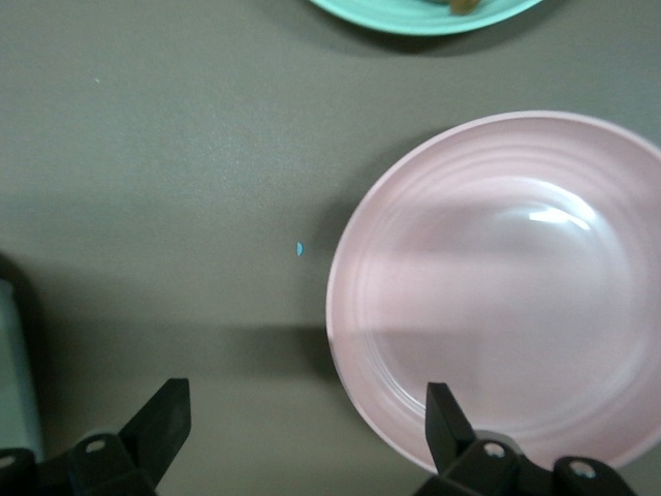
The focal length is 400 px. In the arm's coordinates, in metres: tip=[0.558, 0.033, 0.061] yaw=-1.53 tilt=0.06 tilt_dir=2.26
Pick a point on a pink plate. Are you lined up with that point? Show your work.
Pink plate: at (497, 289)
Where the gripper would land: (321, 343)
Error right in the image: about 0.099 m
Error up in the image: about 0.031 m
Image right, in the arm's axes = (cos(yaw), sin(yaw)) = (cos(-1.53), sin(-1.53)) = (0.041, -0.999)
Image up, in the arm's axes = (-sin(yaw), cos(yaw)) = (0.999, 0.041)
Move = error right * image right + error up * image up = 0.099 * (0.041, -0.999) + 0.031 * (0.999, 0.041) = (0.035, -0.098) m
Goal = tip + move = (0.558, 0.033) + (0.035, -0.098) = (0.593, -0.065) m
Distance to move = sqrt(0.035^2 + (-0.098)^2) = 0.104 m
Lined up (within 0.02 m)? 0.104 >= 0.02, so no
